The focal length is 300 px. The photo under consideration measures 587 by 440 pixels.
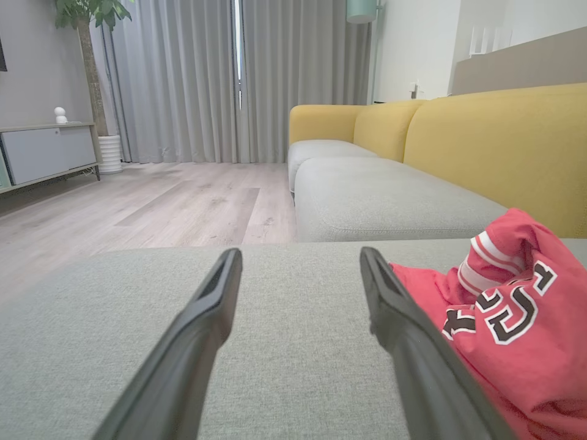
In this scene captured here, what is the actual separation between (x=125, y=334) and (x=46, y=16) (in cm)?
344.3

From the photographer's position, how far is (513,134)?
86.3 cm

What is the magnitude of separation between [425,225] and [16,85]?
299.0 centimetres

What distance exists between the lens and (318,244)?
19.49 inches

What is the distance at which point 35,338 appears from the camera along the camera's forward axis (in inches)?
10.94

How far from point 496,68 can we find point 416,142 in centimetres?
47.7

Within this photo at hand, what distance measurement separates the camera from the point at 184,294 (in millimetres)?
337

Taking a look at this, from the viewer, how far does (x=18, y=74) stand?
2217 mm

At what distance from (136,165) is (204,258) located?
138.63 inches

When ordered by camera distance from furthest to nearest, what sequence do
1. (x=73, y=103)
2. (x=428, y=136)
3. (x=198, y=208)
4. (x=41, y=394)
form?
(x=73, y=103), (x=198, y=208), (x=428, y=136), (x=41, y=394)

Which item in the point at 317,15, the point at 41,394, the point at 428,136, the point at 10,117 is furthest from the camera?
the point at 317,15

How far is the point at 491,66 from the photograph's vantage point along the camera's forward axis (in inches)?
56.06

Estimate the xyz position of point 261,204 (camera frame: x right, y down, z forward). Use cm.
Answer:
(-21.3, -10.3, 201.5)

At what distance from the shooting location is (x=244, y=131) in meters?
3.657

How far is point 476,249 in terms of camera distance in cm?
25.0

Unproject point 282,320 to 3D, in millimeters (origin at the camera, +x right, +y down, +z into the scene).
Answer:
(-11, 99, 289)

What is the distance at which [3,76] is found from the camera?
2090 mm

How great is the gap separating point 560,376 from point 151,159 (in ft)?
13.445

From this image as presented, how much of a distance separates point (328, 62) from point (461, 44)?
2.019 meters

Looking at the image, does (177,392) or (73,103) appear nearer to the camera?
(177,392)

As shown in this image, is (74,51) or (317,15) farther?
(317,15)

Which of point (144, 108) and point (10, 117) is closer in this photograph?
point (10, 117)

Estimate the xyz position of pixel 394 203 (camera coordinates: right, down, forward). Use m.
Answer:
(0.257, -0.043, 0.761)
